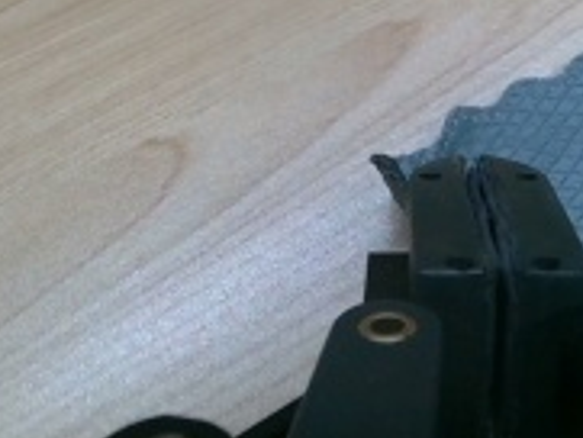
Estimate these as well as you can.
What's the distance from my viewpoint to the spot at x=185, y=352? Answer in inches. 4.8
Work out how far the spot at x=407, y=365 is from the camera's viewpoint. Answer in inches. 2.6
Determine whether the spot at x=136, y=342 is positioned at a distance of less than 4in from the camera. No
